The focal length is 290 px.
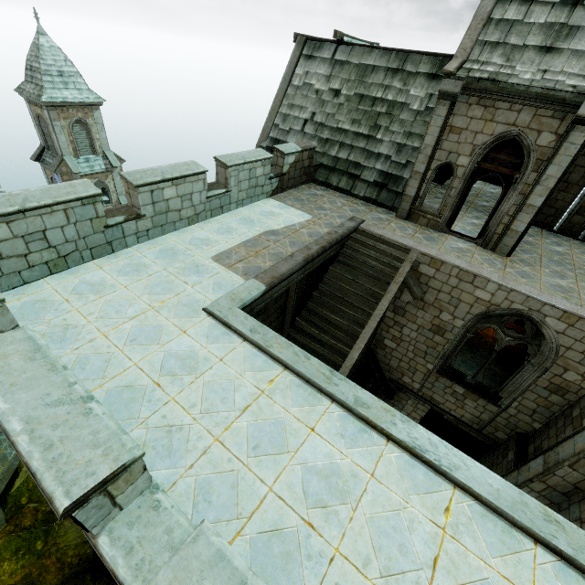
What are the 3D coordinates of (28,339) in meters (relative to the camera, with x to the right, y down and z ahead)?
(-3.13, 0.56, 3.47)

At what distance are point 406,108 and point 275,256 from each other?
31.6 ft

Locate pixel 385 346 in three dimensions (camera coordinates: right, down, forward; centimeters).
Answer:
(413, 242, 1301)

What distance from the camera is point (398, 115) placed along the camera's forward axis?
1280 cm

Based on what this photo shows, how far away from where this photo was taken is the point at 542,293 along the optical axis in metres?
8.95

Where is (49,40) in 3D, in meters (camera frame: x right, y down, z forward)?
(-22.47, -23.31, 27.08)

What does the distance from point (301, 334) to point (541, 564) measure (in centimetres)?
743

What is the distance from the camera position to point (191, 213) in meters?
9.34

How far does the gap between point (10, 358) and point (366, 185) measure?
13.3 m

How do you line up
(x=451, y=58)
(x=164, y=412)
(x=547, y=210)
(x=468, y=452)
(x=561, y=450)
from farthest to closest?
1. (x=468, y=452)
2. (x=547, y=210)
3. (x=451, y=58)
4. (x=561, y=450)
5. (x=164, y=412)

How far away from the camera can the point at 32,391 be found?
9.68 ft

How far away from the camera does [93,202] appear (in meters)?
6.89

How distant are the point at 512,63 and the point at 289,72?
33.8 ft

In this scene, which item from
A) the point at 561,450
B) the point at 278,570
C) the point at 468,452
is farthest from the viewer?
the point at 468,452

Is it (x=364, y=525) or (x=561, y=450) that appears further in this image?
(x=561, y=450)

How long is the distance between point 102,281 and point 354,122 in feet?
41.3

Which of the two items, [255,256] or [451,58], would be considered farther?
[451,58]

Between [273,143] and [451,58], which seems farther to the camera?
[273,143]

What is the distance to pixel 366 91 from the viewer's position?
13.4 m

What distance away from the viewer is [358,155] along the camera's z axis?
13508mm

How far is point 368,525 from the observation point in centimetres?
387

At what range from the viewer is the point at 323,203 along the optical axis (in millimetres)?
12508

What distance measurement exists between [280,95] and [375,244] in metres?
10.4
